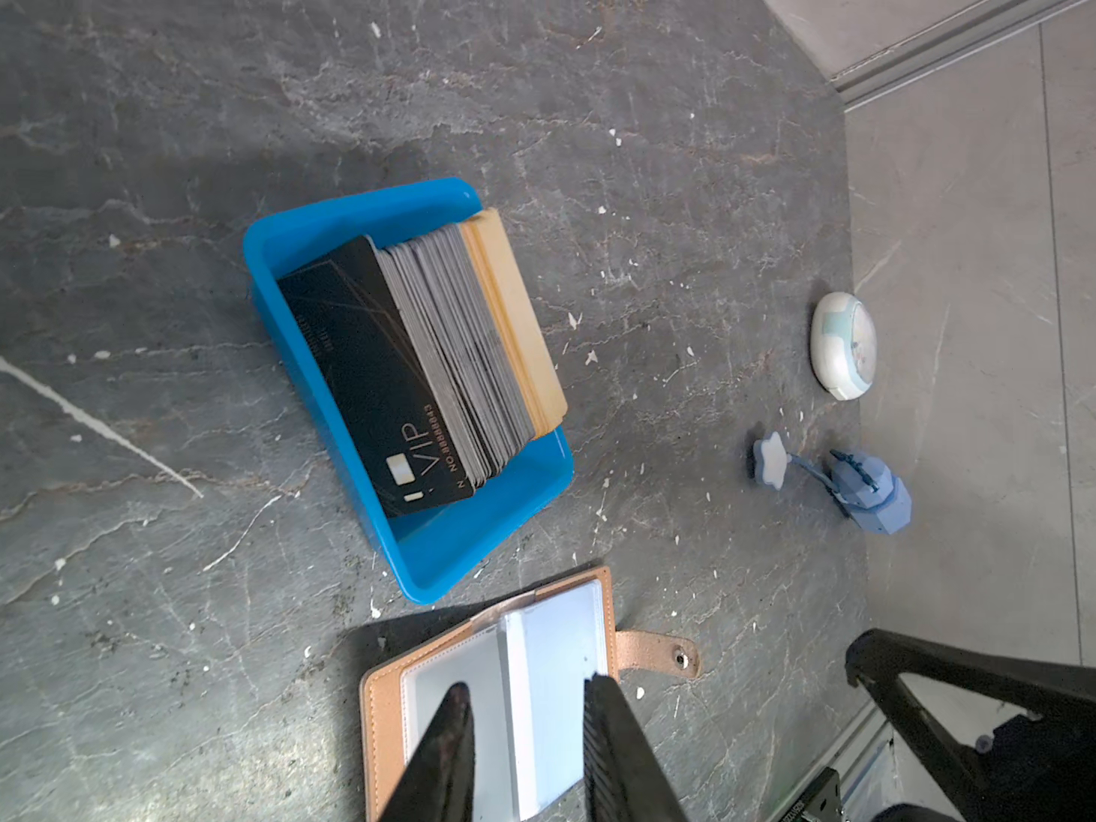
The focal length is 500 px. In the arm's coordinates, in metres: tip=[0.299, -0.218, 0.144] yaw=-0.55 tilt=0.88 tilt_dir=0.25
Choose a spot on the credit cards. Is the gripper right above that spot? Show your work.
Credit cards: at (430, 366)
Going straight down, the gripper lands at: (303, 602)
Gap right in the image ~ 0.023 m
Gap up in the image ~ 0.081 m
Image right, in the arm's axes = (cos(yaw), sin(yaw)) = (cos(-0.55), sin(-0.55)) = (0.853, -0.523)
Image up, in the arm's axes = (-sin(yaw), cos(yaw)) = (0.523, 0.853)
Move = gap right * image right + gap up * image up = 0.023 * (0.853, -0.523) + 0.081 * (0.523, 0.853) = (0.062, 0.057) m
Goal = tip + move = (0.299, -0.218) + (0.062, 0.057) = (0.361, -0.161) m
Distance to move = sqrt(0.062**2 + 0.057**2) = 0.084 m
Lined up (within 0.02 m)? 0.084 >= 0.02, so no
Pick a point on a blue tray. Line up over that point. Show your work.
Blue tray: at (476, 537)
Going straight down, the gripper lands at: (303, 602)
Gap right in the image ~ 0.054 m
Gap up in the image ~ 0.023 m
Image right, in the arm's axes = (cos(yaw), sin(yaw)) = (cos(-0.55), sin(-0.55)) = (0.853, -0.523)
Image up, in the arm's axes = (-sin(yaw), cos(yaw)) = (0.523, 0.853)
Move = gap right * image right + gap up * image up = 0.054 * (0.853, -0.523) + 0.023 * (0.523, 0.853) = (0.058, -0.009) m
Goal = tip + move = (0.299, -0.218) + (0.058, -0.009) = (0.357, -0.227) m
Distance to move = sqrt(0.058**2 + (-0.009)**2) = 0.059 m
Lined up to begin with (within 0.02 m)? 0.059 >= 0.02, so no
